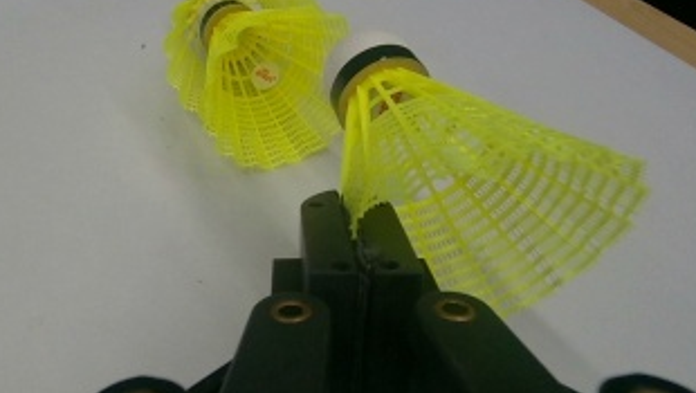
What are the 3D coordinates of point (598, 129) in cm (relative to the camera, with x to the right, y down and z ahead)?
(12.1, -3.3, 25.0)

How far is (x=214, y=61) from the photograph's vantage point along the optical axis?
6.88 inches

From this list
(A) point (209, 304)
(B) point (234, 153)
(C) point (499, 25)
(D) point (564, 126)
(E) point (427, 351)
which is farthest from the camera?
(C) point (499, 25)

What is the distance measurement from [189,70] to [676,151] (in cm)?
23.1

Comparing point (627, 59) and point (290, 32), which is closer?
point (290, 32)

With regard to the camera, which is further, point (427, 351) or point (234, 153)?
point (234, 153)

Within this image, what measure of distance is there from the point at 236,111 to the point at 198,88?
0.057 feet

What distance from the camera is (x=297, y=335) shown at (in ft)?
0.21

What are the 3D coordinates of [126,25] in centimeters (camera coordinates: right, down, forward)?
(-11.1, -8.6, 23.5)

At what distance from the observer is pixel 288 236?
17.4 cm

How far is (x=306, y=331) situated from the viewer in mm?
65

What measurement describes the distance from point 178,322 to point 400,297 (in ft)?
0.31

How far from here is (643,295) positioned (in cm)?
19.1

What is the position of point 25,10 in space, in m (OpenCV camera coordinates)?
(-0.161, -0.093, 0.228)

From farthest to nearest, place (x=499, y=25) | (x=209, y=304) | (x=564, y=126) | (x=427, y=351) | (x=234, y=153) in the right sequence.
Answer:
1. (x=499, y=25)
2. (x=564, y=126)
3. (x=234, y=153)
4. (x=209, y=304)
5. (x=427, y=351)

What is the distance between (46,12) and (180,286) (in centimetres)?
17.3

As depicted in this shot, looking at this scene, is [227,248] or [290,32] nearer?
[227,248]

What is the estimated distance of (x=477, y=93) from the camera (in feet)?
0.82

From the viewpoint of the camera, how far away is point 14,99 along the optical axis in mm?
190

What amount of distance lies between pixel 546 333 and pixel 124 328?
13.8 centimetres

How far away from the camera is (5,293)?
14.1 cm

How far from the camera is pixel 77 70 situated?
0.21 meters
